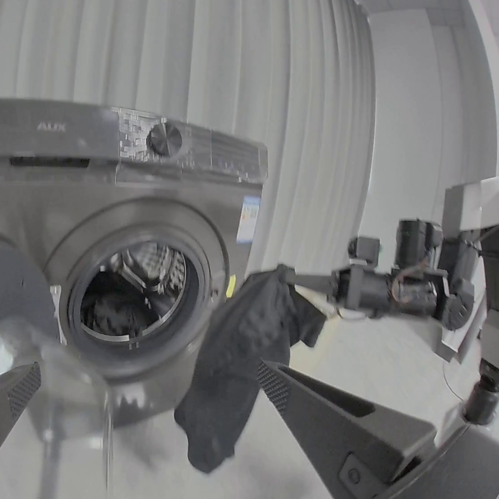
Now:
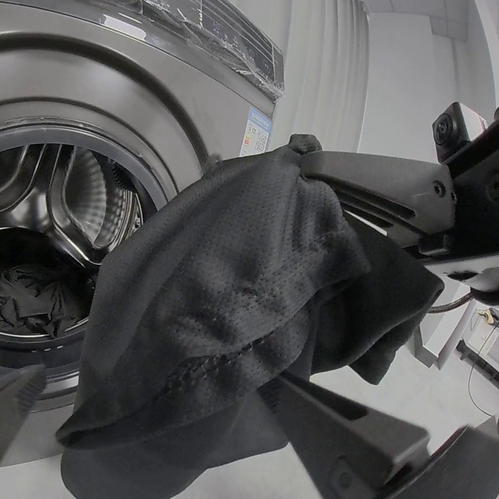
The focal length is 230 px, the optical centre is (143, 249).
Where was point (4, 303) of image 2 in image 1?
[101, 319]
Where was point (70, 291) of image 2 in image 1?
[138, 308]
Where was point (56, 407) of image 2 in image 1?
[136, 381]
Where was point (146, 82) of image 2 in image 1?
[185, 207]
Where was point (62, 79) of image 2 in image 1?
[147, 215]
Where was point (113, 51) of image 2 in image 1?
[170, 197]
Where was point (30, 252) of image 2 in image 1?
[109, 285]
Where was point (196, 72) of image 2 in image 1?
[211, 193]
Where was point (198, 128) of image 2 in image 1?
[214, 221]
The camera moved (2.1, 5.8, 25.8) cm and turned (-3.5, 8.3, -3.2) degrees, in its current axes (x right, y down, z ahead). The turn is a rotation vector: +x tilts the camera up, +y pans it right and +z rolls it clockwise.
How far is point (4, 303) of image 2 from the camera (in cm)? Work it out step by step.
Match in image 1: (101, 319)
Lens distortion: too large to triangulate
Depth by eye ≈ 37.0 cm
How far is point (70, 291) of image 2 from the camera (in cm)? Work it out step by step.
Match in image 1: (138, 308)
Lens distortion: small
With the camera's turn undone = (138, 308) rotated by (3.5, -8.3, 3.2) degrees = (102, 293)
Parallax in x = 102 - 70 = 32 px
Pixels from centre = 102 - 143 = -41 px
Depth = (focal length × move right - pixels from centre × move ahead) / parallax = (230 × 2.1 - (-41) × 25.8) / 32 = (483 - (-1057.8)) / 32 = 1540.8 / 32 = 48.1 cm
